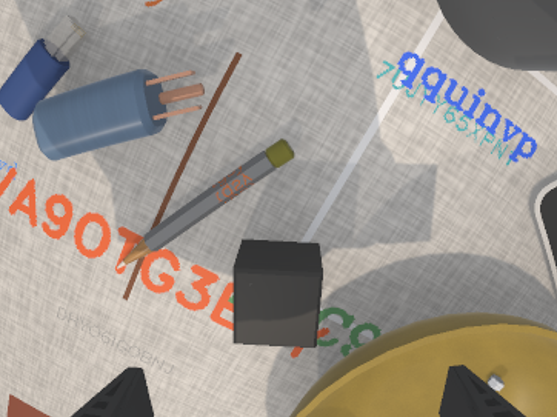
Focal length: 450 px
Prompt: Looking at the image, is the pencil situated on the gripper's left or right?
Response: left

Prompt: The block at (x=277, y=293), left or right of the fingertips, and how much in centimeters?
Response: left by 0.6 cm

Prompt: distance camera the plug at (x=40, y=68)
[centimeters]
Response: around 14.3 cm

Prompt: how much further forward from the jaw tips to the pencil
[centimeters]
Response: around 8.4 cm

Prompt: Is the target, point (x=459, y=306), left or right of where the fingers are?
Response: right

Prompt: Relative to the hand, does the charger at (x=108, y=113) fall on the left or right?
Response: left

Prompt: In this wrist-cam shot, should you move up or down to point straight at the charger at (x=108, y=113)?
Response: up

